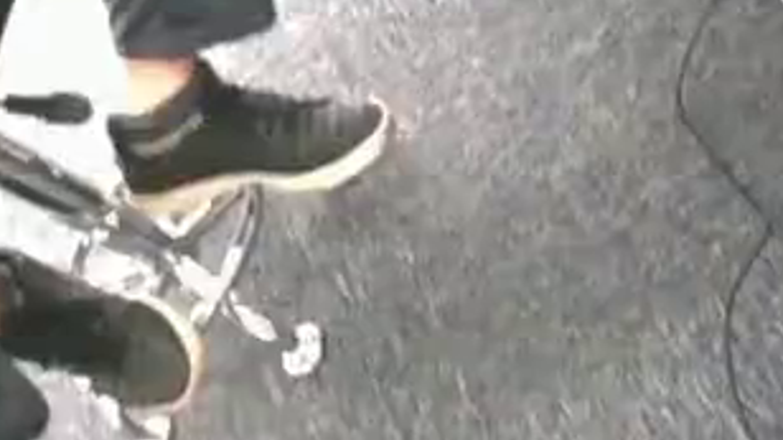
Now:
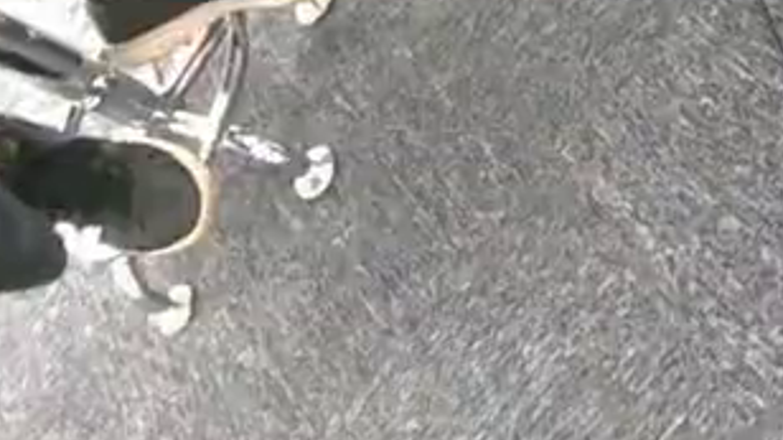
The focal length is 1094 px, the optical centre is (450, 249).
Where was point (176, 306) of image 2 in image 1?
[154, 438]
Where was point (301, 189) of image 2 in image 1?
[287, 363]
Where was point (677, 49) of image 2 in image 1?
[652, 350]
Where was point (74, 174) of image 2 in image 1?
[74, 332]
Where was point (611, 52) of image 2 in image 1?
[592, 329]
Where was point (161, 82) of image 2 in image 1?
[175, 226]
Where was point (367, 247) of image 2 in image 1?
out of view
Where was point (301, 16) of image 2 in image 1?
[321, 178]
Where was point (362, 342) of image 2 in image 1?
out of view
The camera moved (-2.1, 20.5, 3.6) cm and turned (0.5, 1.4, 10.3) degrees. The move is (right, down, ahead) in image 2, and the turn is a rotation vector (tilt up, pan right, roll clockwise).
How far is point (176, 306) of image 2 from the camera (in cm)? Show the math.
Match in image 1: (154, 438)
Lens distortion: small
Corrected for the turn = (154, 438) rotated by (-0.5, -1.4, -10.3) degrees = (165, 502)
Disparity in y = 502 - 306 = 196 px
Pixels from centre = 502 - 249 = 253 px
Depth = (focal length * move down - pixels from centre * move ahead) / disparity = (1094 * 20.5 - 253 * 3.6) / 196 = (22427 - 910.8) / 196 = 21516.2 / 196 = 109.8 cm
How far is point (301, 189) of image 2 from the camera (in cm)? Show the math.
Match in image 1: (287, 363)
Lens distortion: small
Corrected for the turn = (287, 363) rotated by (-0.5, -1.4, -10.3) degrees = (284, 403)
Disparity in y = 403 - 189 = 214 px
Pixels from centre = 403 - 249 = 154 px
Depth = (focal length * move down - pixels from centre * move ahead) / disparity = (1094 * 20.5 - 154 * 3.6) / 214 = (22427 - 554.4) / 214 = 21872.6 / 214 = 102.2 cm
